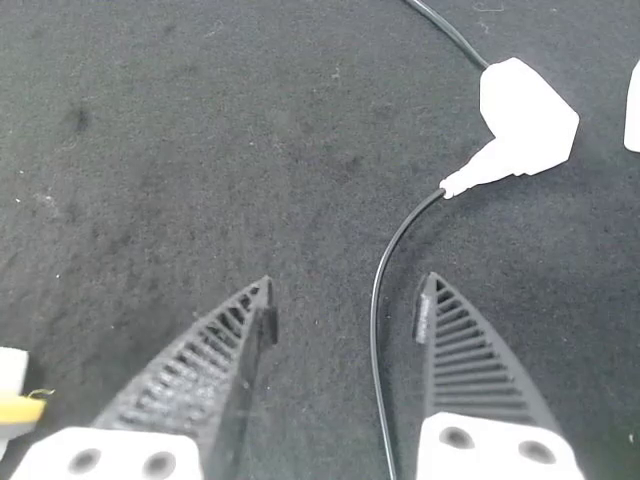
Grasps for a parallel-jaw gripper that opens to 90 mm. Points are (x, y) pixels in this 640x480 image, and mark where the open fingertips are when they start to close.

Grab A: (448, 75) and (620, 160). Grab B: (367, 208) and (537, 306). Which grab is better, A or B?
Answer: A

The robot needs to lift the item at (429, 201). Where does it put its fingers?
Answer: [[439, 94], [614, 152]]

